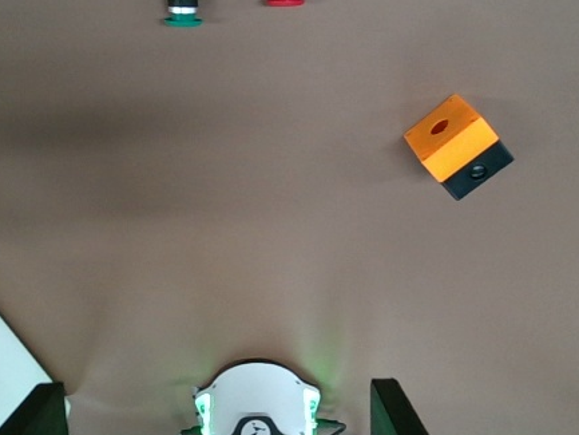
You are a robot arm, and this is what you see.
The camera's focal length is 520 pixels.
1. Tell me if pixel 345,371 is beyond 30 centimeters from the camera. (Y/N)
Y
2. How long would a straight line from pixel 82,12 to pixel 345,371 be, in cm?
Best guess: 60.3 centimeters.
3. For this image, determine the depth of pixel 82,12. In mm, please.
It's about 499 millimeters away.
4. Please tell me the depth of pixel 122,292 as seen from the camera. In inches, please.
Estimated at 27.0 inches.
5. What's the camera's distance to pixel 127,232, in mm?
Estimated at 637 millimeters.
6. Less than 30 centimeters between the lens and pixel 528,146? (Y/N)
N
